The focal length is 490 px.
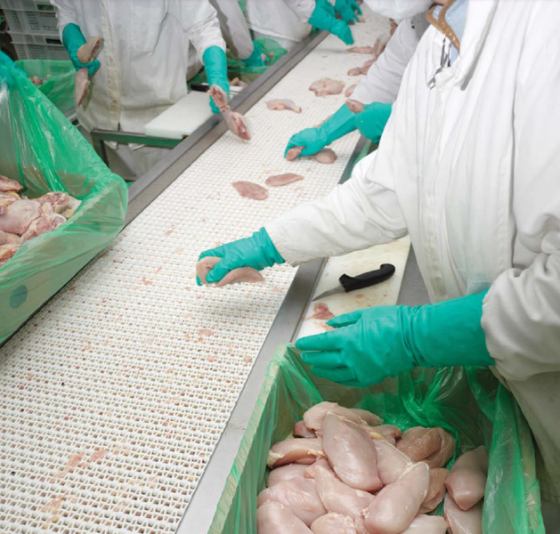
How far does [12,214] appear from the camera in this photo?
157 cm

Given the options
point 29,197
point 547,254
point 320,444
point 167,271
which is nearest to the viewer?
point 547,254

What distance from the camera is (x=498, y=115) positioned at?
0.90m

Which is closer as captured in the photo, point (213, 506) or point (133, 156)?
point (213, 506)

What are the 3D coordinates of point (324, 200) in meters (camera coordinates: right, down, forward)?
(0.12, -0.18, 1.35)

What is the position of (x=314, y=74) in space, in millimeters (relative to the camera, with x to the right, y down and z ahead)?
(222, -1232, 3141)

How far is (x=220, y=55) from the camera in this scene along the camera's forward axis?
2.70 m

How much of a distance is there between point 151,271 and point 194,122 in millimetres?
1258

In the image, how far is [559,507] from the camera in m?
1.06

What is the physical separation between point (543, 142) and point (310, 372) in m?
0.65

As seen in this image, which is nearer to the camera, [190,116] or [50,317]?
[50,317]

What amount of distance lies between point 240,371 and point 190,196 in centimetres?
89

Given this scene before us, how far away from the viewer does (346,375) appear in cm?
103

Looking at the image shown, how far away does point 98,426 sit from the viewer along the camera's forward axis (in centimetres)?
105

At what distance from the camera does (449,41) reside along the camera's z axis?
3.58 ft

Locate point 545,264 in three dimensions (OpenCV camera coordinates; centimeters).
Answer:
(45, 0, 83)

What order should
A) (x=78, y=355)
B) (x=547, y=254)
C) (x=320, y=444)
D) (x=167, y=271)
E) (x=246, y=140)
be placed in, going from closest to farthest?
(x=547, y=254), (x=320, y=444), (x=78, y=355), (x=167, y=271), (x=246, y=140)

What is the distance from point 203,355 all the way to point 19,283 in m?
0.48

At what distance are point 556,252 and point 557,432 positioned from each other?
0.38m

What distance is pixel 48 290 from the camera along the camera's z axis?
51.6 inches

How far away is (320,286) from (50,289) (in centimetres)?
76

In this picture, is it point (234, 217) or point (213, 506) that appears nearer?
point (213, 506)

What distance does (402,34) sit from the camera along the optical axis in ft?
7.63
